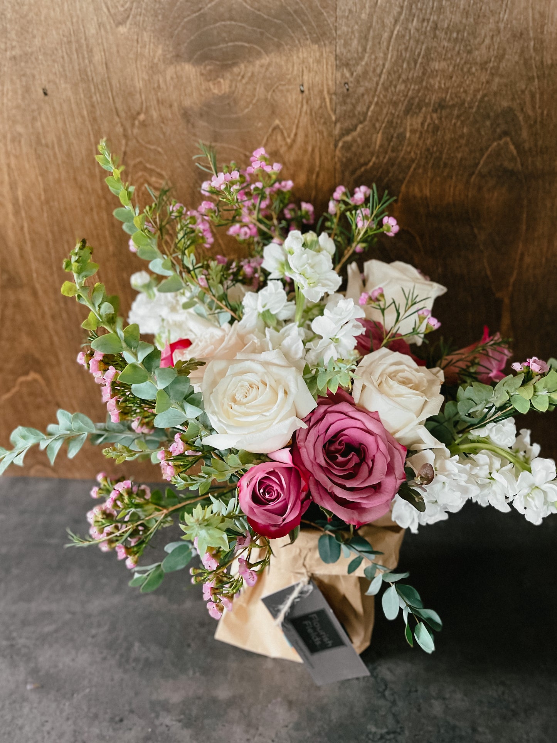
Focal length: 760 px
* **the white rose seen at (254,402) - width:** 3 inches.
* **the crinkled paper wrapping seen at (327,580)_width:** 4 inches.
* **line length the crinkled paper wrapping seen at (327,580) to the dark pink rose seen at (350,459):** 7 inches.
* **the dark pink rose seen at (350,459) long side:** 3 inches.
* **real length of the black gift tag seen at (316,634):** 4 inches.
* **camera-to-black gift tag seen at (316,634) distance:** 25 inches.
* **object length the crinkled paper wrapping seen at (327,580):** 7 inches.
